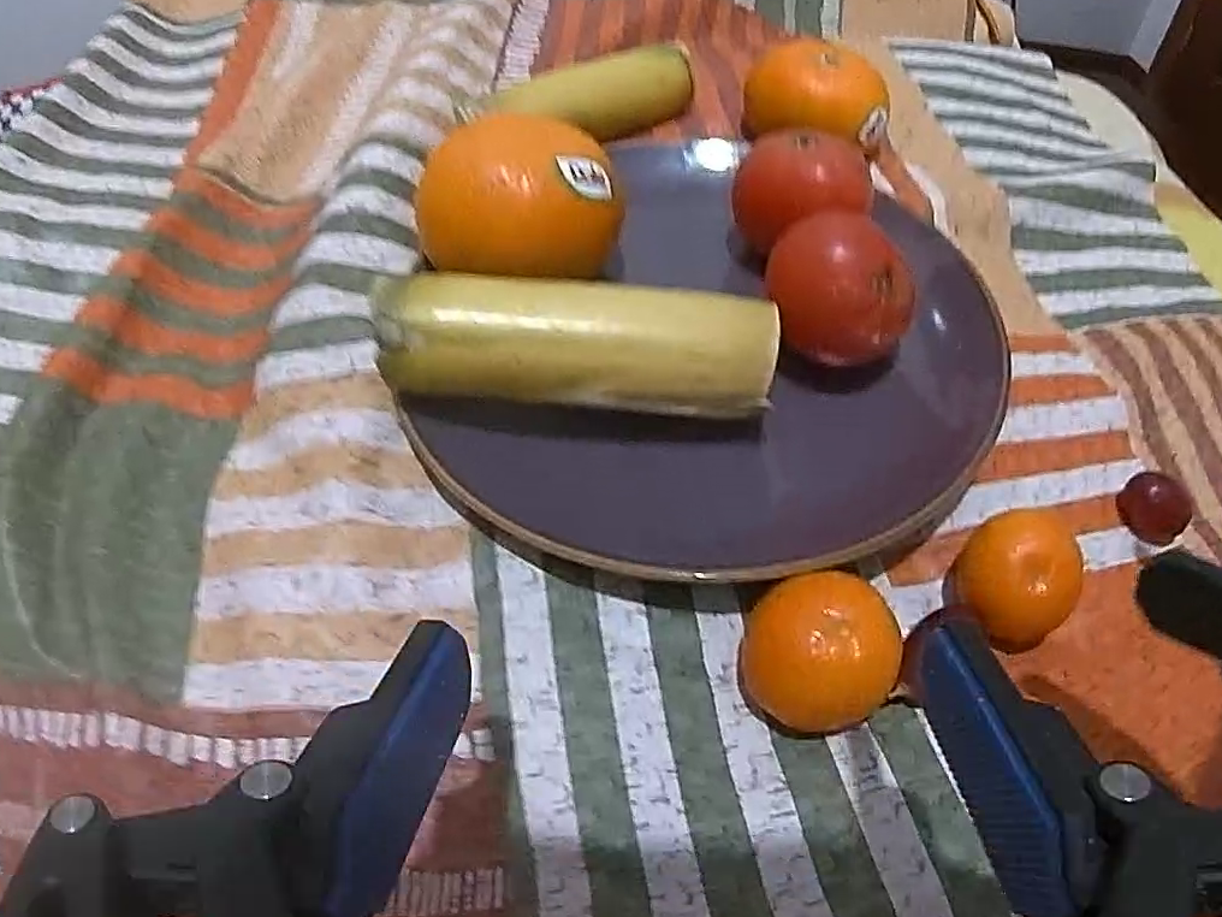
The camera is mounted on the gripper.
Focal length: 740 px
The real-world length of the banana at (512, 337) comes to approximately 0.103 meters.
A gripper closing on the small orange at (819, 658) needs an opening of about 0.036 meters.
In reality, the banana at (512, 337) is 0.032 meters wide.
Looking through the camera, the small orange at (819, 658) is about 0.152 meters away.
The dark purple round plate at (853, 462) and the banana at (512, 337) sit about 0.099 meters from each other.
